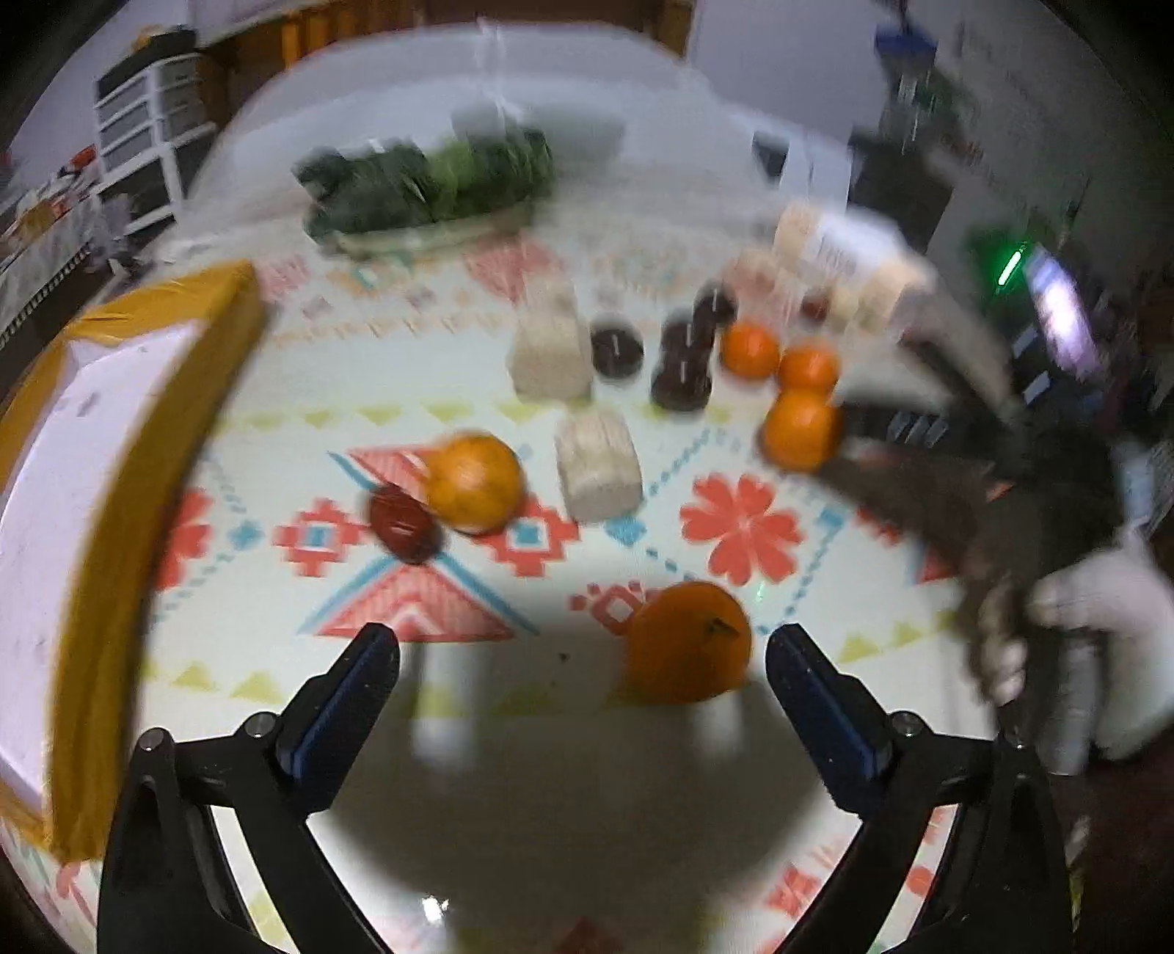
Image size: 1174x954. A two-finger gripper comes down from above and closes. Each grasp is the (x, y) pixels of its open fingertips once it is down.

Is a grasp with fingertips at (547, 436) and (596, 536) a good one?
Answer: Yes

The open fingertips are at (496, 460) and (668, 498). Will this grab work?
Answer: No

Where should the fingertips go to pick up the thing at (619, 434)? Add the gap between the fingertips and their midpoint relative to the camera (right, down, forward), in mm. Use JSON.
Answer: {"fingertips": [[558, 417], [589, 556]], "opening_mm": 65, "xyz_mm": [-4, -7, 169]}

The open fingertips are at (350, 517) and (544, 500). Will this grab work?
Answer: Yes

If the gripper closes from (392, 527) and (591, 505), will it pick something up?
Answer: No

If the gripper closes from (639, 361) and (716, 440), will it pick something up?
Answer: No

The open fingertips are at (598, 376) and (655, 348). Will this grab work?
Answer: No

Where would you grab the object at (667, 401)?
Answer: [[627, 403], [722, 395]]

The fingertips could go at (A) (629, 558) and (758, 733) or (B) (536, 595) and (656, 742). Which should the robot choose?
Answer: A

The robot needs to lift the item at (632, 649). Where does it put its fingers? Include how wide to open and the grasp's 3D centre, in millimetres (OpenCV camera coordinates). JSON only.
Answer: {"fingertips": [[619, 589], [737, 724]], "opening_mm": 59, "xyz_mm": [30, 50, 133]}

